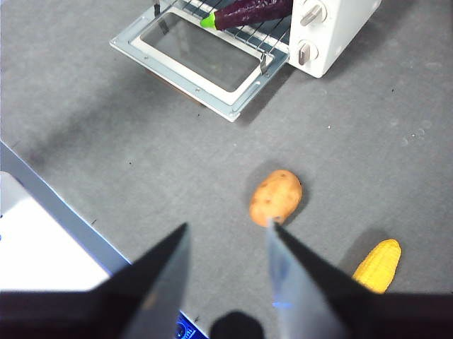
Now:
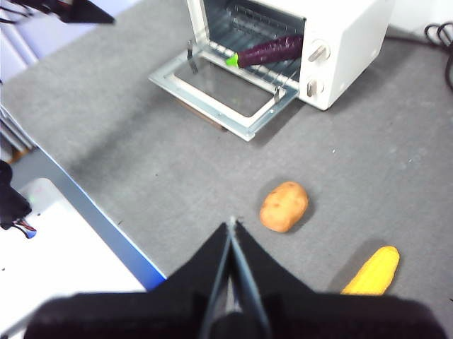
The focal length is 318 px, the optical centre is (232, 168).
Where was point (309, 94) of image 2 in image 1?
[301, 63]
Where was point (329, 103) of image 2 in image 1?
[324, 70]
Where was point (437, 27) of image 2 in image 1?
out of view
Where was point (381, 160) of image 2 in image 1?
[381, 136]
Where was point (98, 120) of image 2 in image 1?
[56, 98]
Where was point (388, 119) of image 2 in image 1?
[390, 85]
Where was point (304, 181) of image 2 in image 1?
[296, 164]
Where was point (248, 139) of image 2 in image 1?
[232, 120]
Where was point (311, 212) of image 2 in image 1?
[305, 200]
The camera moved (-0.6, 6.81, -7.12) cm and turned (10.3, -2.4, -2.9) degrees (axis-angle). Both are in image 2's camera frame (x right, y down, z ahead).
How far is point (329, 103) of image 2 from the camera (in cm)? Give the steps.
Match in image 1: (324, 70)
Lens distortion: small
Without the rotation = (324, 70) rotated by (-10.3, 2.4, 2.9) degrees = (338, 134)
Parallax in y = 134 - 103 = 31 px
Pixels from centre = 134 - 168 = -34 px
Depth = (focal length * move down - pixels from centre * move ahead) / parallax = (318 * 6.81 - (-34) * (-7.12)) / 31 = (2165.58 - 242.08) / 31 = 1923.5 / 31 = 62.0 cm
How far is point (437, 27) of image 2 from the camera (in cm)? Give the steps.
Match in image 1: out of view, so can't triangulate
Depth: about 70.3 cm
